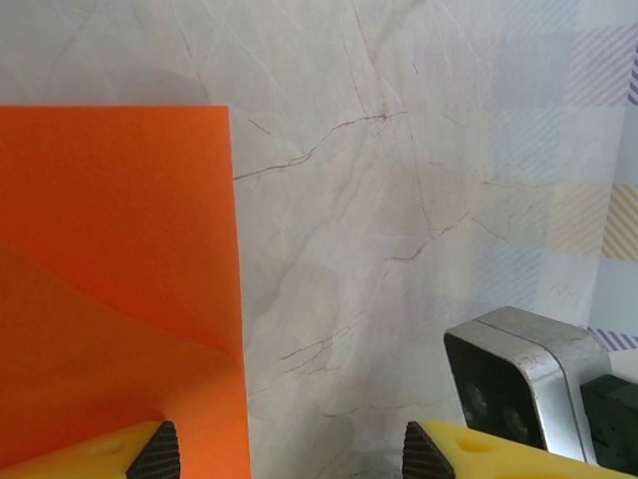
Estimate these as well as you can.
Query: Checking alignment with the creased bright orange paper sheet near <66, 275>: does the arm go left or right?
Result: left
